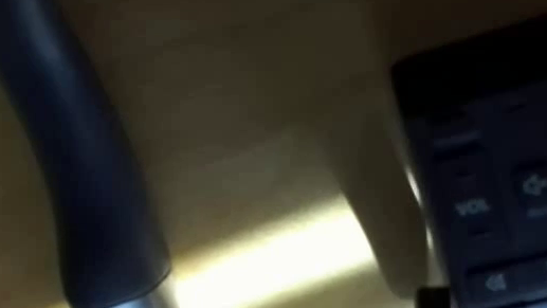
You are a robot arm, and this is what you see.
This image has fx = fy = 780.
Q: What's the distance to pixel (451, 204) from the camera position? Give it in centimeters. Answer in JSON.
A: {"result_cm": 14.3}
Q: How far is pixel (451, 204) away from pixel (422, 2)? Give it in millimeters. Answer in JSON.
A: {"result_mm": 40}
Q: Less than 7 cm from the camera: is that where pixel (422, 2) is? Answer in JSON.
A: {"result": false}
